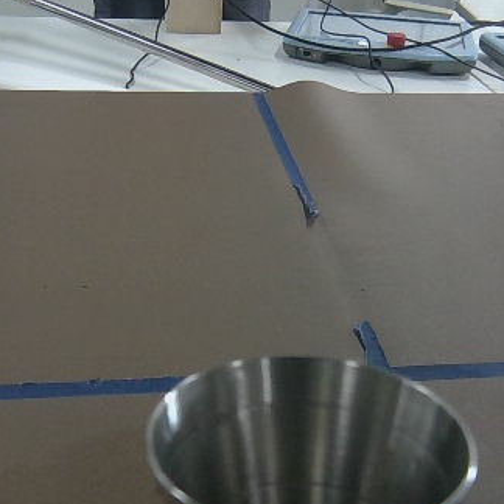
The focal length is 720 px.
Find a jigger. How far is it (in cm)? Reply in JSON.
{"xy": [311, 490], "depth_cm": 22.2}
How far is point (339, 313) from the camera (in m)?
0.387
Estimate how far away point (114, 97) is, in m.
0.645
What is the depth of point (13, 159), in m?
0.529
